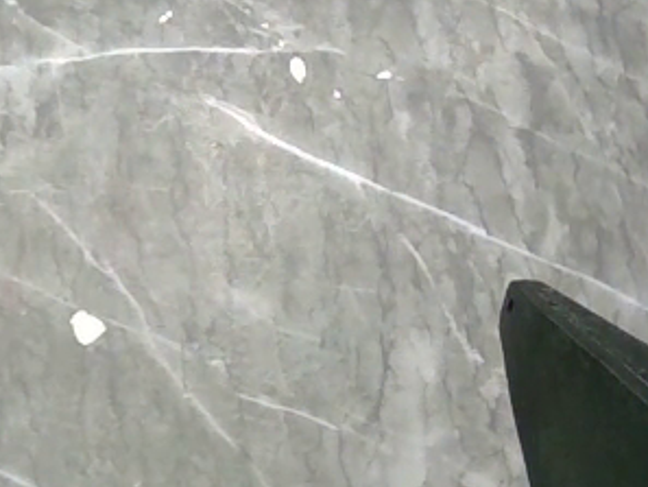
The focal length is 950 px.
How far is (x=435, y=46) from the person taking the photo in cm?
32.0

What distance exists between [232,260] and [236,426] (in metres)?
0.05

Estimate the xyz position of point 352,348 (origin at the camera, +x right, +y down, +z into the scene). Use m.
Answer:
(0.008, 0.032, 0.295)

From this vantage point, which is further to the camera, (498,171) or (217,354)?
(498,171)

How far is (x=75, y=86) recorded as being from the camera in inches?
11.58

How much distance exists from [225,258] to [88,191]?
0.05 m

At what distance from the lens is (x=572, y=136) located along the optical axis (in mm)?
323

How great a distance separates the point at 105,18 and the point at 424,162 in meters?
0.11

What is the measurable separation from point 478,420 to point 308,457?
0.177 ft

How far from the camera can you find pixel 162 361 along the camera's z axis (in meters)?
0.28

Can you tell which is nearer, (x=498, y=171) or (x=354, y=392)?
(x=354, y=392)

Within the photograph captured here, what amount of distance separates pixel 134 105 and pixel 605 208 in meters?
0.16

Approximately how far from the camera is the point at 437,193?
31.0 cm

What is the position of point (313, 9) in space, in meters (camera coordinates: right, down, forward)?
(-0.004, -0.078, 0.314)

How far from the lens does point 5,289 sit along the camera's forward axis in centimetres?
27.8

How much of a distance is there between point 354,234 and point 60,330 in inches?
3.75

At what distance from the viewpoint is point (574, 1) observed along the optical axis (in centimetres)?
33.3

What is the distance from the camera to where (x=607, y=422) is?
4.15 inches

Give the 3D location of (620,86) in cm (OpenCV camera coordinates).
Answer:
(10.1, -5.4, 33.0)

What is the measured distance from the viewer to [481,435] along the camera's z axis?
0.974 ft
